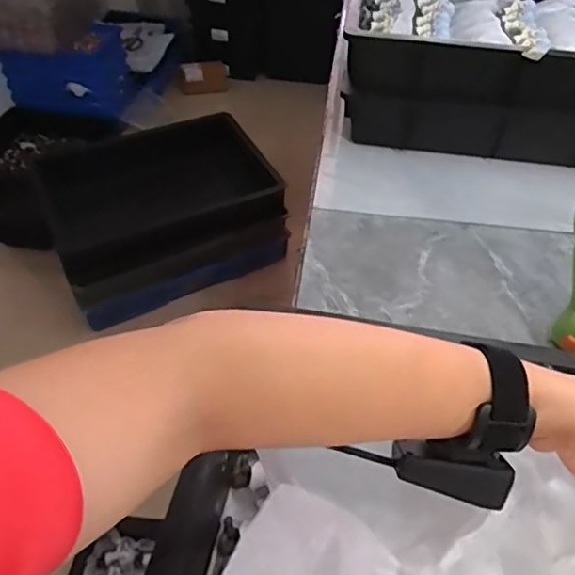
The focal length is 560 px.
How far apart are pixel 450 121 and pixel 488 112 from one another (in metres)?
0.05

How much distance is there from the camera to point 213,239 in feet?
5.66

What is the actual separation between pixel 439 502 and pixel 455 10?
0.74 metres

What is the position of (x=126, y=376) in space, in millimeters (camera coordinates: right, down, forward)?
(-71, 38, 265)

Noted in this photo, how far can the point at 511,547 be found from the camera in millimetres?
403

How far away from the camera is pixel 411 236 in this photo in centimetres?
66.9

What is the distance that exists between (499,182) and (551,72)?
15.8 cm

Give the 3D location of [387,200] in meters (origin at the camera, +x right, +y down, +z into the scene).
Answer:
(0.137, -0.120, 0.754)

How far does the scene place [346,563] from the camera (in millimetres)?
325

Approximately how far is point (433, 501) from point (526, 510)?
0.251ft

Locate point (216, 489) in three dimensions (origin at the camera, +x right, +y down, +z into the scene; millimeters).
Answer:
(-50, 144, 440)

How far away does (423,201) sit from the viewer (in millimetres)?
749

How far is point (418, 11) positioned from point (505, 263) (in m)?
0.47

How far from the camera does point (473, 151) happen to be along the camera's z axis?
765mm

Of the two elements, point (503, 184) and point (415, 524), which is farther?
point (503, 184)

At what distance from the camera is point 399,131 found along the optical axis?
2.499ft

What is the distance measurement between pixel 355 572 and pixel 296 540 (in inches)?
1.41

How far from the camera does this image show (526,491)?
1.363ft

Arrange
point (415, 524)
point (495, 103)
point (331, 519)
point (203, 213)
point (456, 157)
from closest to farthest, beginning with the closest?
point (331, 519) < point (415, 524) < point (495, 103) < point (456, 157) < point (203, 213)

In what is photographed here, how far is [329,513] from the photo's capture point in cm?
33.8

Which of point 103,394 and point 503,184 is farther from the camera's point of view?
point 503,184

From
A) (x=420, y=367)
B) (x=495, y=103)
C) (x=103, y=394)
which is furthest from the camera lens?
(x=495, y=103)

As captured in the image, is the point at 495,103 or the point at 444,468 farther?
the point at 495,103
